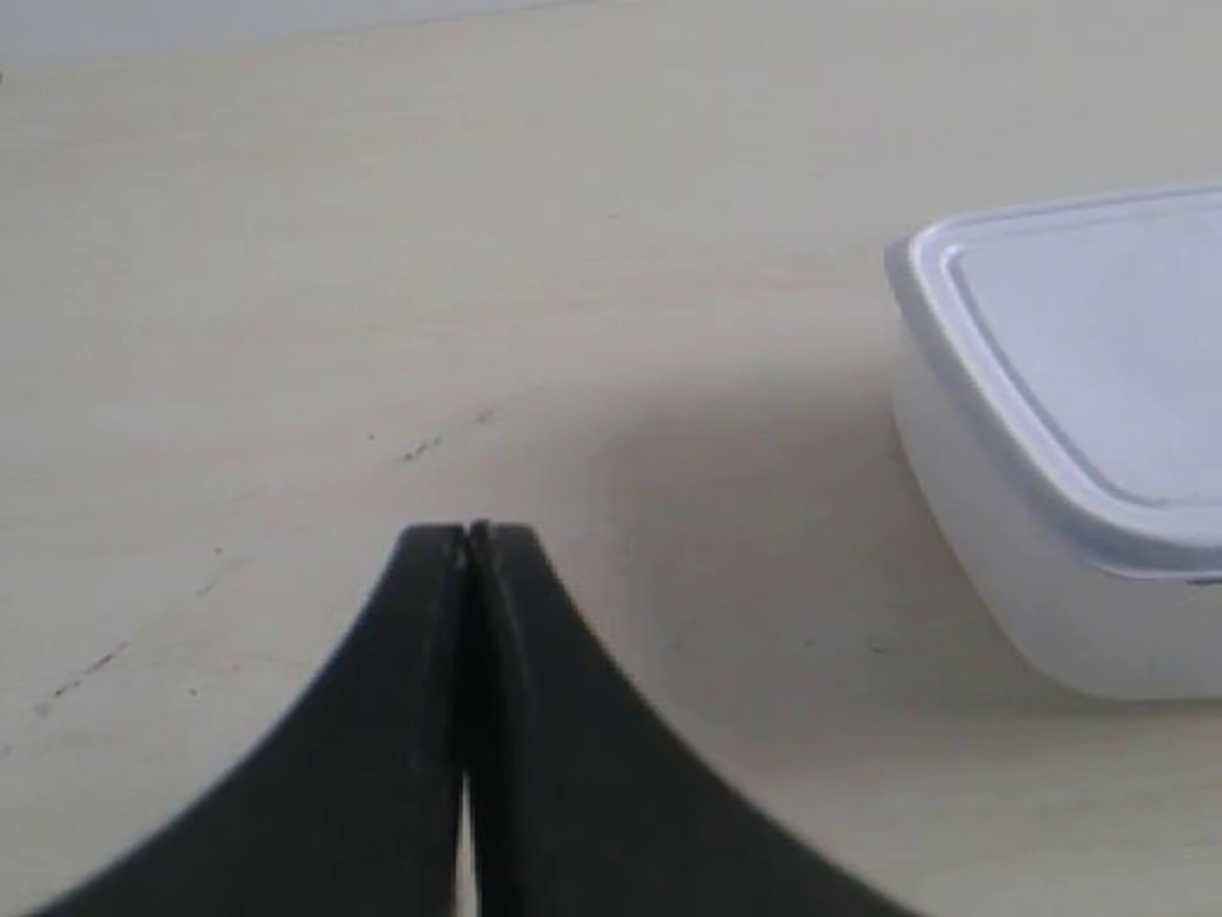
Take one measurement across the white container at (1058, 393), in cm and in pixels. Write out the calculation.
Actual span ≈ 12.9 cm
Edges: (1053, 205), (1053, 675)
Span in the image = 675 - 205 = 470 px
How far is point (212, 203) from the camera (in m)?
0.52
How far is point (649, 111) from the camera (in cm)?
54.4
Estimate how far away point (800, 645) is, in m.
0.30
